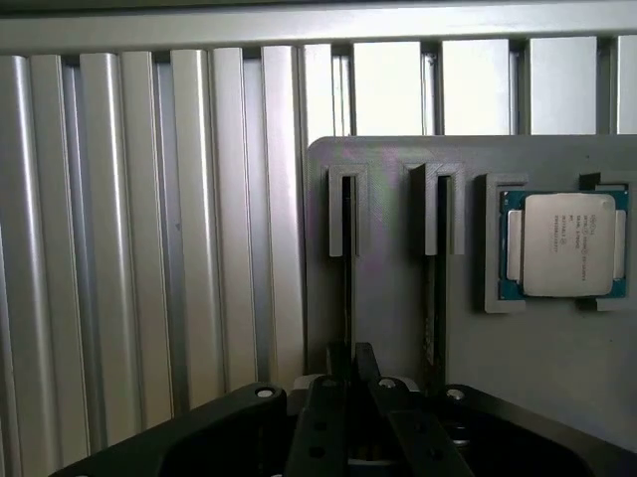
Operator: dist point [386, 342] to point [322, 193]? Give it in centimeters. No need to be exact. Number only.
Robot: 7
Operator: Say the depth of point [364, 159]. Give it in centimeters. No need to be exact. Number only.
Robot: 17
Operator: please estimate depth for point [322, 193]
Give it in centimeters. No need to be exact. Number only.
Robot: 17
Operator: Estimate depth: point [460, 378]. Give it in centimeters. No need to be exact. Number only.
Robot: 17
Operator: distance camera point [550, 174]
Give it in centimeters. No need to be exact. Number only.
Robot: 17
Operator: Point [273, 169]: less than 9.9 centimetres from camera?
Robot: No.
